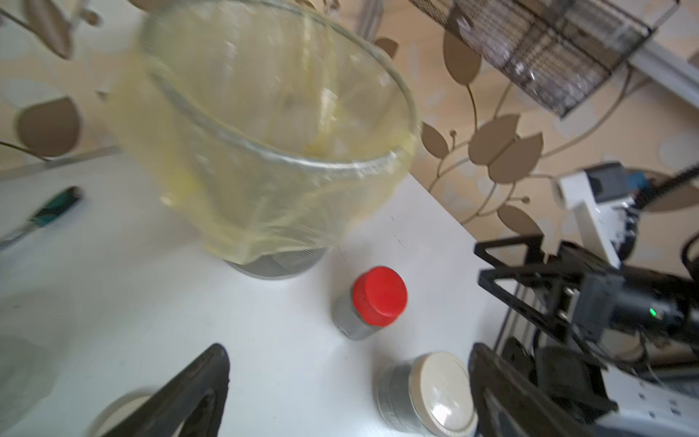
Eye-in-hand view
From this vantage point, how far off is point (426, 71)? 62.1 centimetres
At what distance from the camera does point (152, 18) appear? 20.4 centimetres
Which is further off, point (182, 392) or point (241, 59)? point (241, 59)
What's the z-distance of point (633, 54) from the camera? 35.2 centimetres
How far back from the lens is point (190, 307)? 34.2 centimetres
How far off is point (257, 292) from whoever took this picture? 38.2 centimetres
Please give distance of point (633, 54) from point (152, 18). 59.8 centimetres
Estimate, in the real 3D scene, the distance from point (241, 59) to point (257, 292). 30.5 centimetres
